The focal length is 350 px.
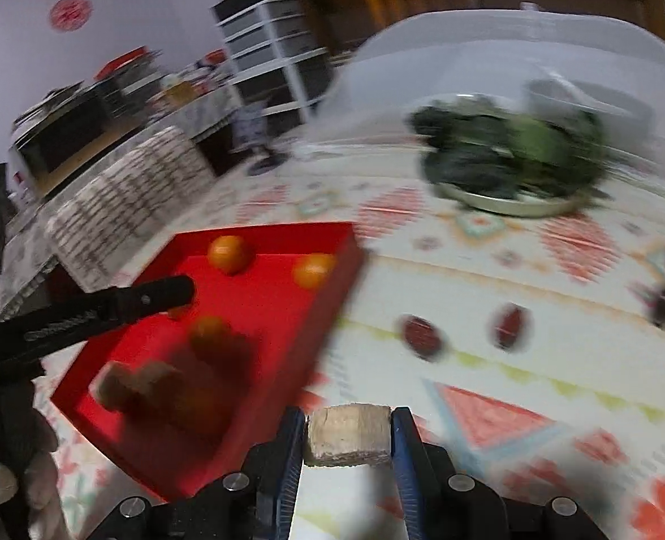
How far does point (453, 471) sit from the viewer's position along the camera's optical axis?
75 mm

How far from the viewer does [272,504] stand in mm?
68

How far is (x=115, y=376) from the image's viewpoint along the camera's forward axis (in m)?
0.226

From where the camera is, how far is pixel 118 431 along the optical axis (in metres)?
0.222

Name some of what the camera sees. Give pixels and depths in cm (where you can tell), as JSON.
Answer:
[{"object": "clear dome cover", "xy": [547, 43]}, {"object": "worktop", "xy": [577, 482], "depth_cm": 11.5}]

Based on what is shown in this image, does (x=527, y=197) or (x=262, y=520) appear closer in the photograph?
(x=262, y=520)

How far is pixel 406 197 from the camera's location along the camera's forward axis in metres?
0.357

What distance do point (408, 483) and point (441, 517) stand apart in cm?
1.6

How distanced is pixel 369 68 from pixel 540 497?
0.556m

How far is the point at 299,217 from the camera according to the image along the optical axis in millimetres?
389

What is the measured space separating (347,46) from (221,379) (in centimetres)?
174.5

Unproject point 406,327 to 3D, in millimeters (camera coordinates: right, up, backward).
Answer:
(45, -34, -206)

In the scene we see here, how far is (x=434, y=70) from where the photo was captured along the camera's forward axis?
455mm

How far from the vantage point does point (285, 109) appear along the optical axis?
1.434 m

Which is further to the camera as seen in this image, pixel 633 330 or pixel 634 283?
pixel 634 283

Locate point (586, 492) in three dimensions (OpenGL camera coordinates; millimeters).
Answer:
(126, -103, -109)

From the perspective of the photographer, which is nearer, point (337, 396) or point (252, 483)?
point (252, 483)

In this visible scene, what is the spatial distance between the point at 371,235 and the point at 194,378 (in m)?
0.199
